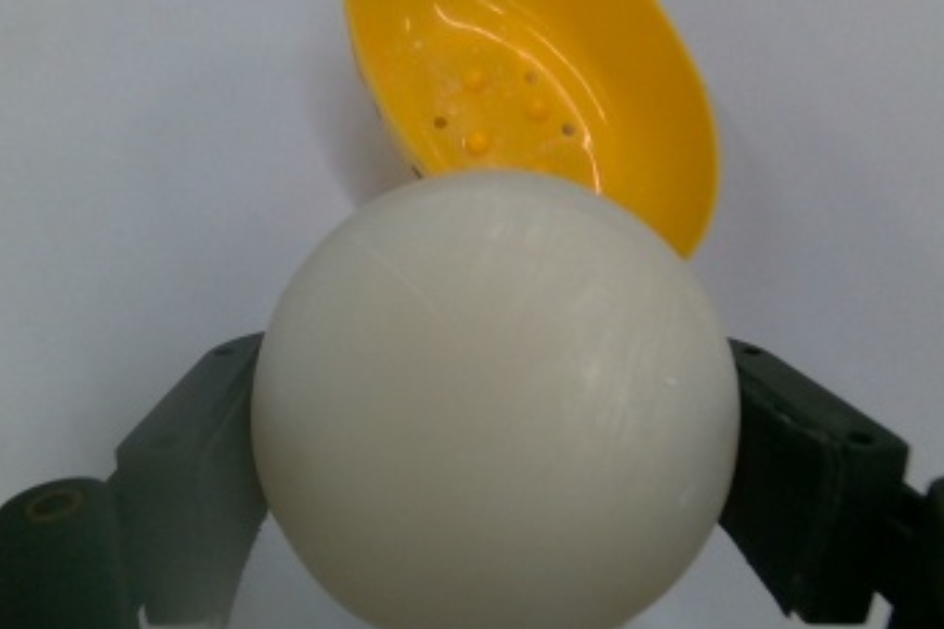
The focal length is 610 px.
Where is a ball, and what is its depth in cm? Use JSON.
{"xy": [497, 413], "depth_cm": 6.7}
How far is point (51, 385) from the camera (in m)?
0.195
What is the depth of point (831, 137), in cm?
20.4
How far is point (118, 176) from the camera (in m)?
0.209
